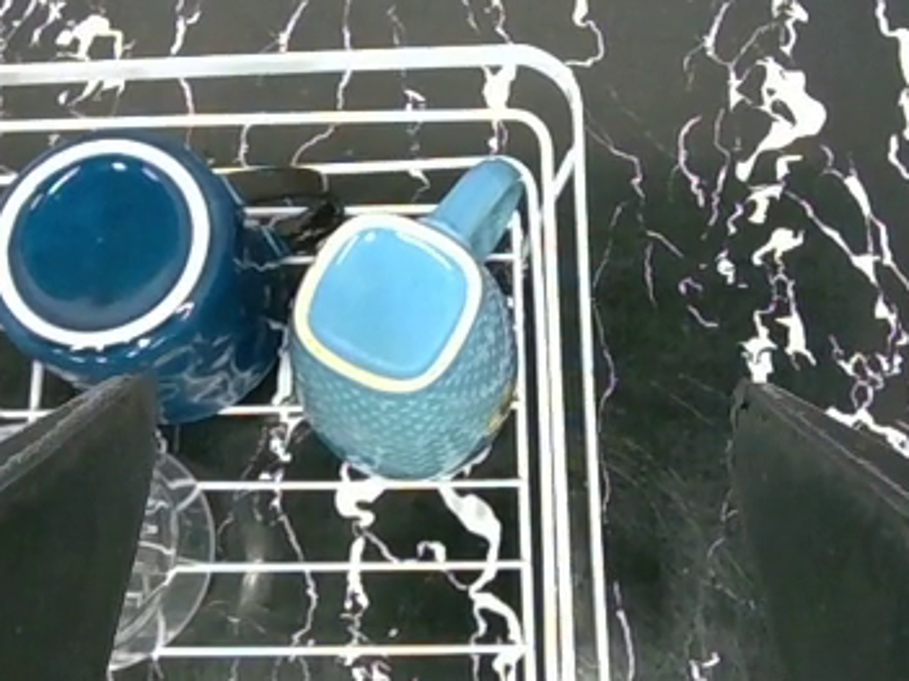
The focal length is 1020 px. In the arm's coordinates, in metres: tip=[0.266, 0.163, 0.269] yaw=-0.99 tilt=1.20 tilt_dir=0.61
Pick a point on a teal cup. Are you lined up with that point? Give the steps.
Teal cup: at (397, 332)
Going straight down, the gripper lands at: (505, 538)
Error right in the image ≈ -0.024 m
Error up in the image ≈ 0.048 m
Image right, in the arm's axes = (cos(yaw), sin(yaw)) = (cos(-0.99), sin(-0.99)) = (0.549, -0.836)
Image up, in the arm's axes = (-sin(yaw), cos(yaw)) = (0.836, 0.549)
Move = error right · image right + error up · image up = -0.024 · (0.549, -0.836) + 0.048 · (0.836, 0.549) = (0.027, 0.046) m
Goal = tip + move = (0.266, 0.163) + (0.027, 0.046) = (0.293, 0.209) m
Distance to move = √(0.027² + 0.046²) = 0.053 m
Lined up (within 0.02 m)? 0.053 ≥ 0.02, so no
